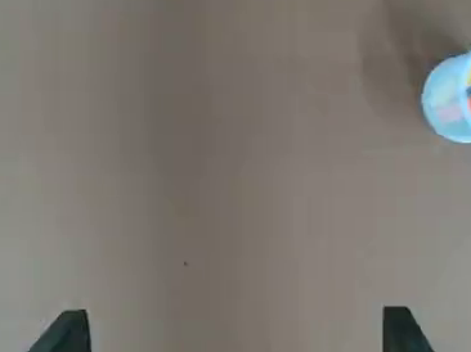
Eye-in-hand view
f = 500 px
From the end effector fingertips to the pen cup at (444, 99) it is 31.7 centimeters.
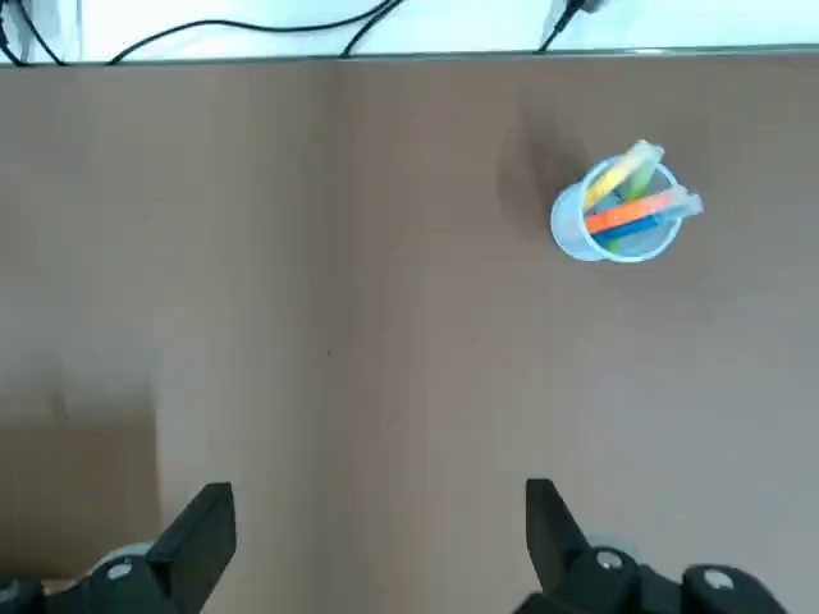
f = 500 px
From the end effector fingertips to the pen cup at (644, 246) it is 36.3 centimeters.
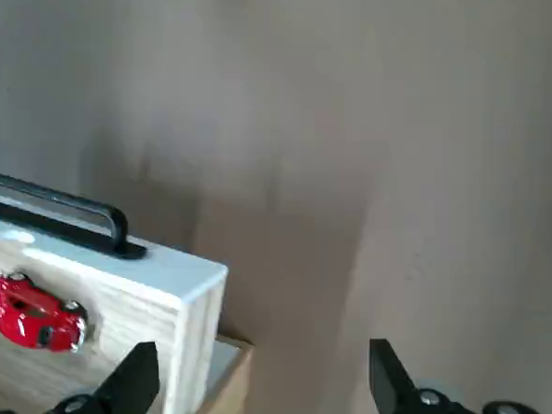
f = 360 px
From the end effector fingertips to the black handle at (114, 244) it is 19.4 centimeters.
